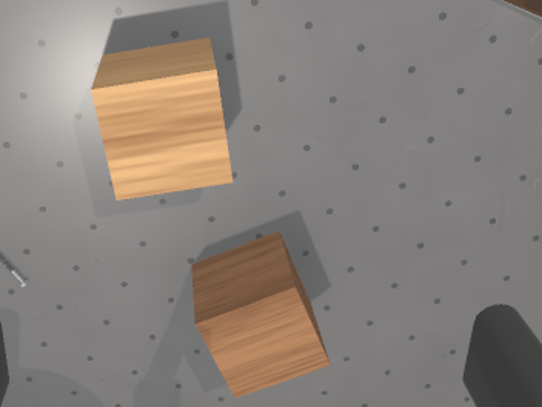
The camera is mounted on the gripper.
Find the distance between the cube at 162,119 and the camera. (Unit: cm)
30.3 centimetres

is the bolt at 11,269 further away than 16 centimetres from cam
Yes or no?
yes

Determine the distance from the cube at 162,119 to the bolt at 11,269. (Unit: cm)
15.9 centimetres

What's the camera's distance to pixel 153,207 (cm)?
38.9 centimetres

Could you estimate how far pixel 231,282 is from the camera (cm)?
38.0 centimetres

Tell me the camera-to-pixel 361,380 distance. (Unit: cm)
47.2 centimetres

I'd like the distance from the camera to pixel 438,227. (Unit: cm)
42.1 centimetres

